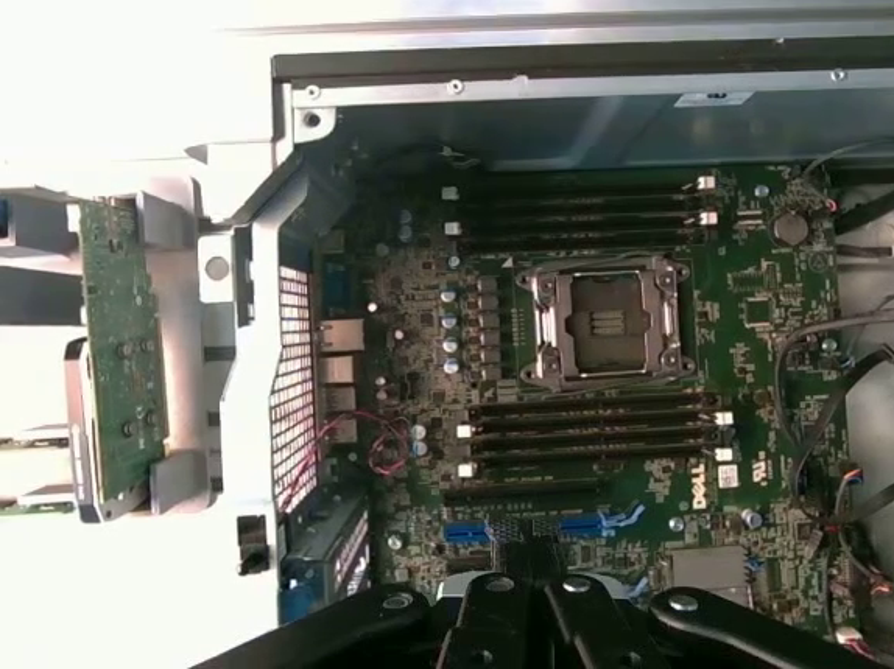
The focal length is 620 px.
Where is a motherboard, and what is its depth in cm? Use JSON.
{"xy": [732, 296], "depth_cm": 36.6}
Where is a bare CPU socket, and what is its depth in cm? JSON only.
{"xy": [608, 321], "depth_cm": 36.0}
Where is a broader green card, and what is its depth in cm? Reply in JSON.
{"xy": [120, 344], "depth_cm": 31.2}
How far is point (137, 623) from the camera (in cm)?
36.5
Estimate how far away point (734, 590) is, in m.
0.352
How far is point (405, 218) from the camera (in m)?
0.354
